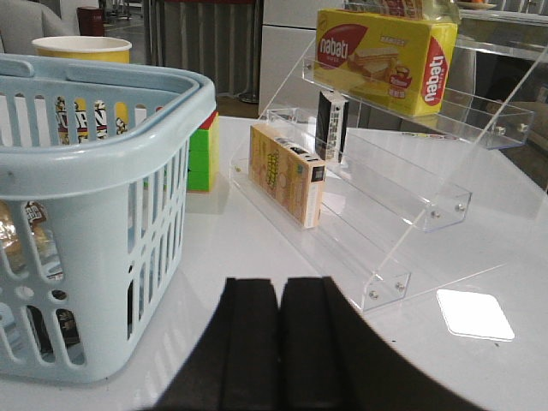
Operator: In terms of distance to the camera, which is greater: the point at x=425, y=350 or the point at x=79, y=139?
Robot: the point at x=79, y=139
Operator: In terms of distance to the camera, which is greater: the point at x=86, y=46 or the point at x=118, y=372?
Robot: the point at x=86, y=46
Operator: So how far is the point at x=79, y=139 from the point at x=437, y=23? No need to be exact.
Robot: 360 mm
Operator: What depth would a depth sensor at the camera report for the point at x=437, y=23? No need to be exact.
Robot: About 408 mm.
